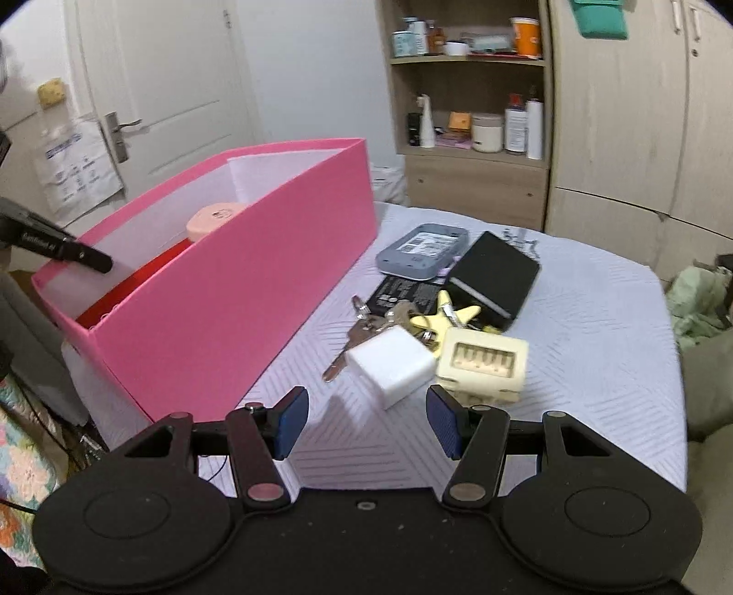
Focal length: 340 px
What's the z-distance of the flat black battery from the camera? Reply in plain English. Around 27.4 cm.
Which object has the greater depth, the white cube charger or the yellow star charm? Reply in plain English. It's the yellow star charm.
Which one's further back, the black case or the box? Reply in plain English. The black case is further.
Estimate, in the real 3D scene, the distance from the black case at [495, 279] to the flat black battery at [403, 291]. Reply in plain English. Estimated: 7.4 cm.
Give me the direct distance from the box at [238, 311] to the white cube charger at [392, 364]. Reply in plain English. That's roughly 9.6 cm.
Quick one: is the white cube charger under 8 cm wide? Yes
